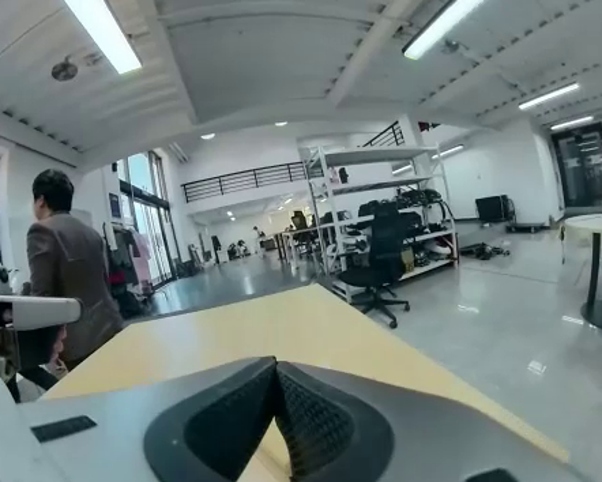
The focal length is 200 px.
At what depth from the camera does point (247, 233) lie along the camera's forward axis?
4812 millimetres

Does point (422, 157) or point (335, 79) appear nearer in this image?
point (335, 79)

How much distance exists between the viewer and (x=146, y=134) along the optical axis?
2.094 m

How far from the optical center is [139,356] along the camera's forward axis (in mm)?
506

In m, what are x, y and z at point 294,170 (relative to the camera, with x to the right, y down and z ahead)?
(-0.129, -1.627, 4.669)

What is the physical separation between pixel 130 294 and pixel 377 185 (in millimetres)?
3862

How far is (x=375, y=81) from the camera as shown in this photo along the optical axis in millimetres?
2422

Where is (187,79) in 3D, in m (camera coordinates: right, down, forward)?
(-1.131, -1.708, 1.664)

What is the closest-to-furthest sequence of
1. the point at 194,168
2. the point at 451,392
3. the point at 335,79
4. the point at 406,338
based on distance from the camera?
the point at 451,392, the point at 406,338, the point at 335,79, the point at 194,168

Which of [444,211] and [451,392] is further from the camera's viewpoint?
[444,211]

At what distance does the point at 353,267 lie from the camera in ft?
7.375

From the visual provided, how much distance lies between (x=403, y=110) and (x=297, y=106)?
6.155 feet

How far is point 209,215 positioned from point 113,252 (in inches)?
95.12

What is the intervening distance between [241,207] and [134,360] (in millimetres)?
4491

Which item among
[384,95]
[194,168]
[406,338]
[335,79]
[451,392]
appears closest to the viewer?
[451,392]

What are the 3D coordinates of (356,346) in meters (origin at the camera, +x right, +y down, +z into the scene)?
(0.136, 0.250, 0.450)

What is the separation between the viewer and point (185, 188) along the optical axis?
13.665ft

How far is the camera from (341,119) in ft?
9.619

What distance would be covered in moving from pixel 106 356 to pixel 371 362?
2.872ft

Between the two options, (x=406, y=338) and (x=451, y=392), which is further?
(x=406, y=338)

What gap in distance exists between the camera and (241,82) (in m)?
1.998

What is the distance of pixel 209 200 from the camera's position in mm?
4285

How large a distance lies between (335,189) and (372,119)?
170.1 centimetres
